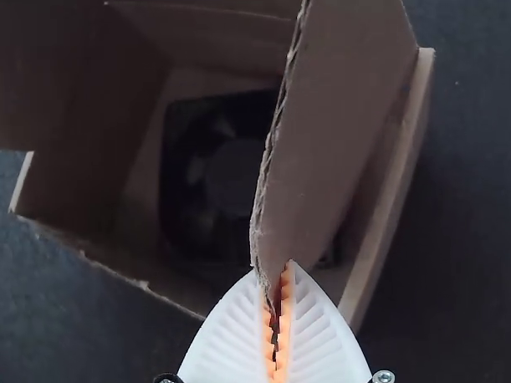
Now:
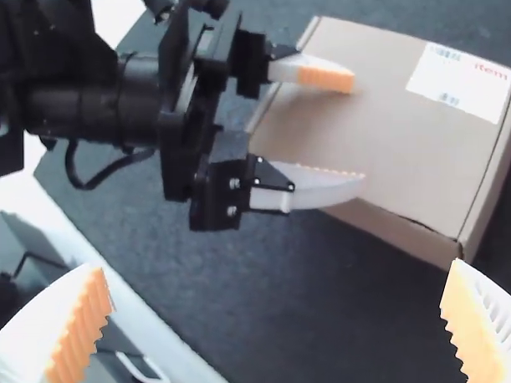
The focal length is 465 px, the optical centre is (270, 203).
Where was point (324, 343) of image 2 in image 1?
out of view
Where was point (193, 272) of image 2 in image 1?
[11, 323]
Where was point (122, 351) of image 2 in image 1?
out of view
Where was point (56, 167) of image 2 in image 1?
out of view
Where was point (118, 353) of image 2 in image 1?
out of view
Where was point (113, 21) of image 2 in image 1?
out of view
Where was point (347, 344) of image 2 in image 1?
out of view
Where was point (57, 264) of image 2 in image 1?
out of view
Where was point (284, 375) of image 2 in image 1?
out of view
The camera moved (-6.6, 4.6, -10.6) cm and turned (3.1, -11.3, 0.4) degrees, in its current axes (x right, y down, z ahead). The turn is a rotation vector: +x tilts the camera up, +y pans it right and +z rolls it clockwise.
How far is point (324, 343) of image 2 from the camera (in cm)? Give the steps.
Same point in image 1: out of view, so can't triangulate
Estimated depth ≈ 34.4 cm
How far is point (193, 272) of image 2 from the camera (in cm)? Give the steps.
Same point in image 1: (11, 323)
Lens distortion: too large to triangulate
Estimated depth ≈ 41.8 cm
